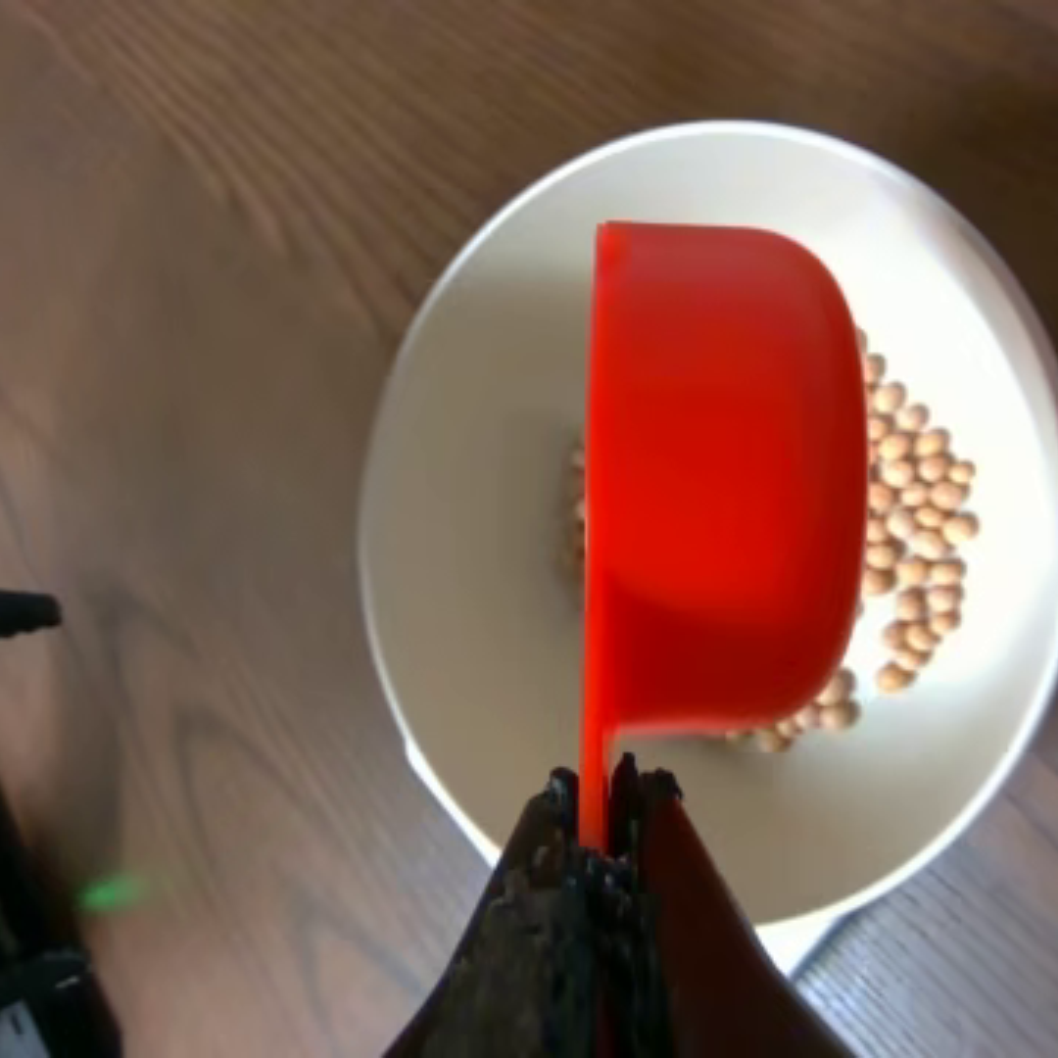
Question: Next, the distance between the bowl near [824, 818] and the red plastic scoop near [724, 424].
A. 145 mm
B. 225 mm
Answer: A. 145 mm

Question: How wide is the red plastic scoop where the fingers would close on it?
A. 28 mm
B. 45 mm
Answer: A. 28 mm

